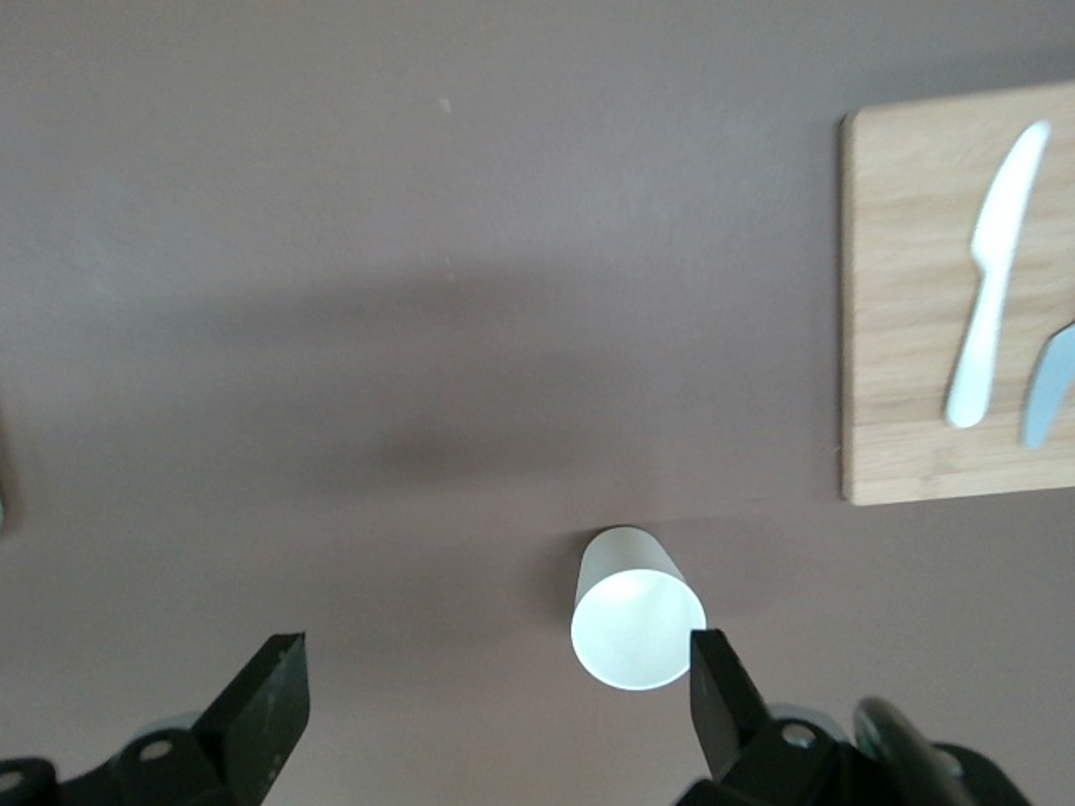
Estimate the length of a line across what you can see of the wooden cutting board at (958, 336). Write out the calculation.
Physical size ~ 23.8 cm
Endpoints: (958, 98), (958, 496)
Size in the image = 496 - 98 = 398 px
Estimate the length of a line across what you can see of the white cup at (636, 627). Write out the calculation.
Physical size ~ 9.4 cm
Endpoints: (627, 689), (652, 535)
Size in the image = sqrt((652 - 627)**2 + (689 - 535)**2) = 156 px
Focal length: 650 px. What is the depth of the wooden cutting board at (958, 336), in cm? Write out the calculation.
Distance = focal length * physical size / size in the image = 650 * 23.8 / 398 = 38.9 cm
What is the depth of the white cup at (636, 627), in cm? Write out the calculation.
Distance = focal length * physical size / size in the image = 650 * 9.4 / 156 = 39.2 cm
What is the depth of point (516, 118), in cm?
37.5
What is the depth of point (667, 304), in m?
0.400
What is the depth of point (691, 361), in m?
0.408
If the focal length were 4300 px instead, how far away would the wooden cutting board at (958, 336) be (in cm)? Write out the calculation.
Distance = focal length * physical size / size in the image = 4300 * 23.8 / 398 = 257.1 cm
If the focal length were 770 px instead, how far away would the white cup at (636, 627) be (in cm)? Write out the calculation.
Distance = focal length * physical size / size in the image = 770 * 9.4 / 156 = 46.4 cm
